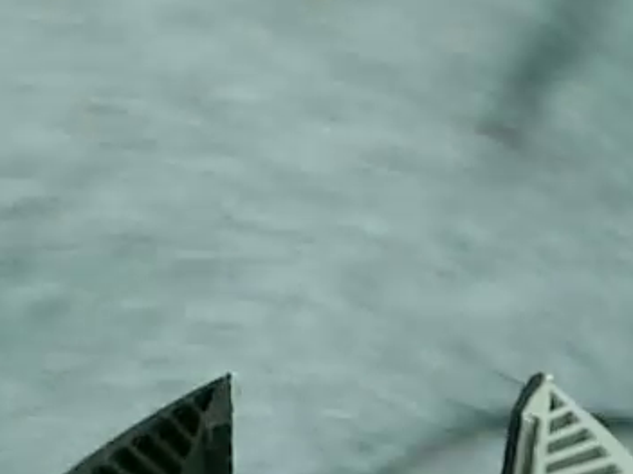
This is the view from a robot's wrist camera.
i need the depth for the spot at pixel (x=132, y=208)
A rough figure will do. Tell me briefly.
21 cm, roughly.
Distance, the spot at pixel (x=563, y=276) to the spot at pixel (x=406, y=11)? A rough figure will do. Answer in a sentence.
The distance is about 8 cm.
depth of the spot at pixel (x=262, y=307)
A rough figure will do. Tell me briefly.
21 cm.
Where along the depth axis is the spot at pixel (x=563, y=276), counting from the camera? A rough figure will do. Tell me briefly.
Approximately 21 cm.
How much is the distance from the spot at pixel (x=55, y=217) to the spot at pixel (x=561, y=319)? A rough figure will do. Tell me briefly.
Around 13 cm, point to point.
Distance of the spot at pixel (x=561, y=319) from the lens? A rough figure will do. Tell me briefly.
21 cm, roughly.
